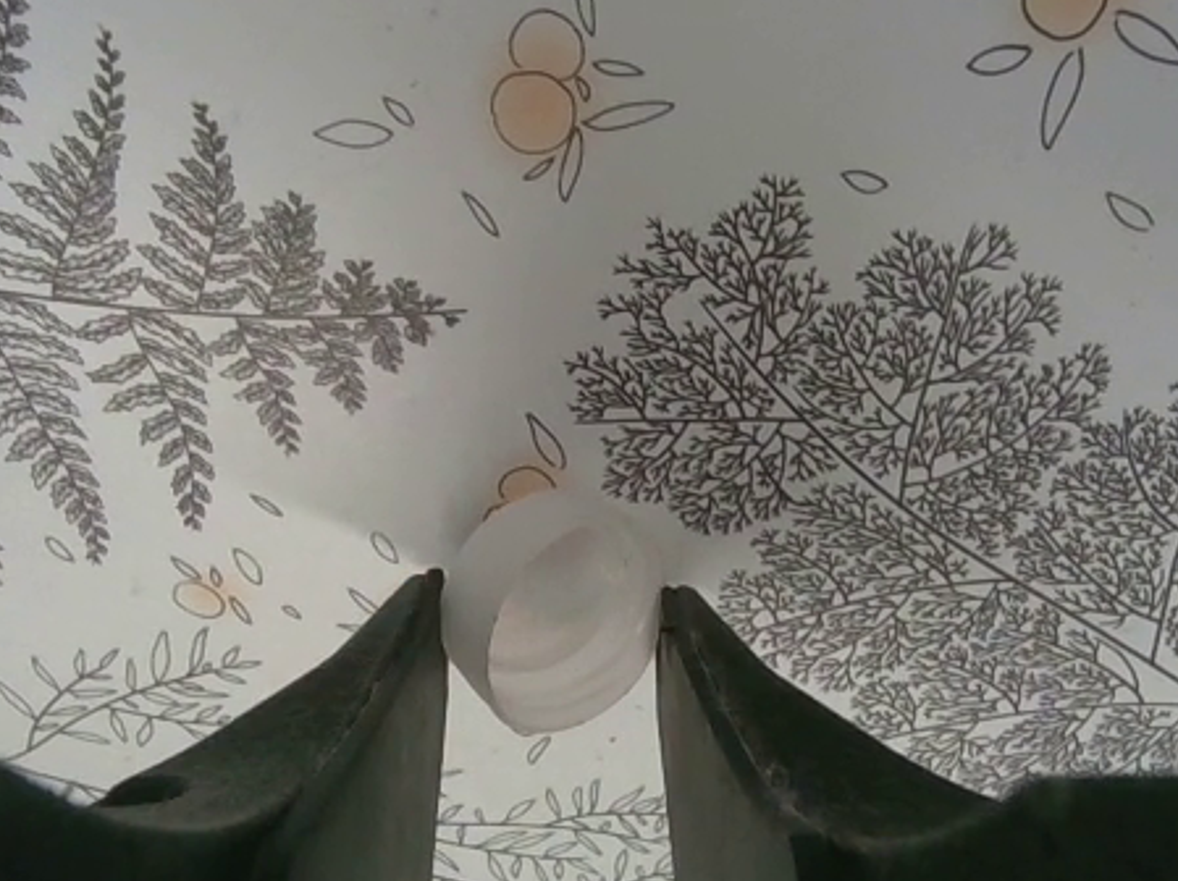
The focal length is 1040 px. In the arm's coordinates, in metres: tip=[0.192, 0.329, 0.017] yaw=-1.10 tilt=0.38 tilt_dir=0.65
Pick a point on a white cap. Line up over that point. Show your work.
White cap: at (554, 612)
Going straight down, the gripper lands at: (554, 608)
Offset right in the image ~ 0.001 m
Offset up in the image ~ 0.000 m
Image right, in the arm's axes = (cos(yaw), sin(yaw)) = (cos(-1.10), sin(-1.10)) = (0.454, -0.891)
Image up, in the arm's axes = (-sin(yaw), cos(yaw)) = (0.891, 0.454)
Move = offset right * image right + offset up * image up = 0.001 * (0.454, -0.891) + 0.000 * (0.891, 0.454) = (0.000, -0.001) m
Target = tip + move = (0.192, 0.329) + (0.000, -0.001) = (0.192, 0.328) m
Distance to move = sqrt(0.000**2 + (-0.001)**2) = 0.001 m
Lined up already (within 0.02 m)? 0.001 < 0.02, so yes
